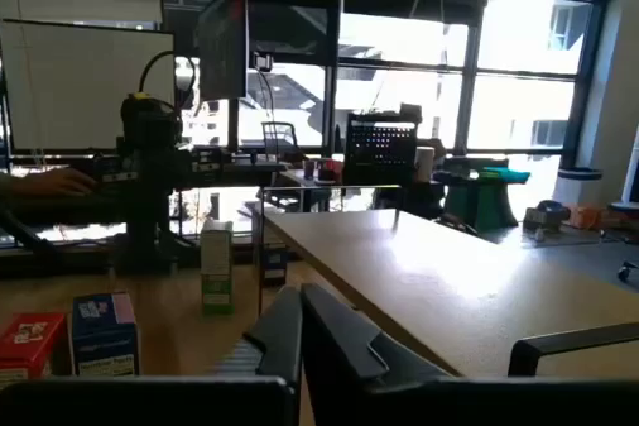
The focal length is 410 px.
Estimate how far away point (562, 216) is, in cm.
363.6
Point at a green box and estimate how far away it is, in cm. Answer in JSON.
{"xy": [217, 229], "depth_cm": 56.0}
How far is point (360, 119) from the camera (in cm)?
241.9
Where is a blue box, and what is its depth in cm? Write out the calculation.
Position in the image: (105, 326)
Edges: (73, 337), (137, 332)
Apparent size = sqrt((137 - 73)**2 + (337 - 332)**2) = 64 px
Actual size ~ 4.1 cm
Depth = focal length * actual size / apparent size = 410 * 4.1 / 64 = 26.3 cm
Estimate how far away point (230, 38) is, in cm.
121.7
